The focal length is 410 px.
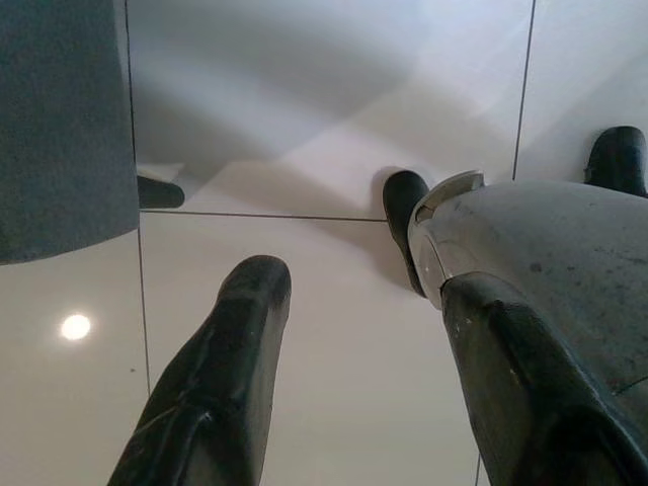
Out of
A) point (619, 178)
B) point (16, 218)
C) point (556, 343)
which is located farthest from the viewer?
point (619, 178)

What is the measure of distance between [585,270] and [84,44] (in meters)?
0.37

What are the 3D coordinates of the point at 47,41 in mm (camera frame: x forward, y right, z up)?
(285, -190, 137)

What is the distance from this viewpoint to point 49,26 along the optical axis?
287 mm

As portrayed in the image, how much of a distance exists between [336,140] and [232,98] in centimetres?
15.3

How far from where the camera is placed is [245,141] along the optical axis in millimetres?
579

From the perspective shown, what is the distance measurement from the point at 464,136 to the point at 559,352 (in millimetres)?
543

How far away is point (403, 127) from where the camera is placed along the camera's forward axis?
0.56 metres

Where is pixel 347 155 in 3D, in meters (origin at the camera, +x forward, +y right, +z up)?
(0.576, 0.032, 0.120)

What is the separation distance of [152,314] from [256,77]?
0.39 m

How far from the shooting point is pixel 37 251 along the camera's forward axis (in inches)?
11.25

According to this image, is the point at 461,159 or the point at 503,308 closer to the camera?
the point at 503,308

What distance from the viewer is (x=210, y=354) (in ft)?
0.21

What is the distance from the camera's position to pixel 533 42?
53.3 cm

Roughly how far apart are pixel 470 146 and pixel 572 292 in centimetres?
48.5

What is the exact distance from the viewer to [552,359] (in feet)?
0.21

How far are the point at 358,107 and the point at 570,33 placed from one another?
0.931 ft

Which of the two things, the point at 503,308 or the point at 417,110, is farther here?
the point at 417,110

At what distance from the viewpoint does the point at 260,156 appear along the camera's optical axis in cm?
58.2

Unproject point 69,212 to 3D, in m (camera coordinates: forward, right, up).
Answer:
(0.310, -0.191, 0.022)

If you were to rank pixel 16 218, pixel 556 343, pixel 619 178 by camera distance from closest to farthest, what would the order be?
pixel 556 343
pixel 16 218
pixel 619 178

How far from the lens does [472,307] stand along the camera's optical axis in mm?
84
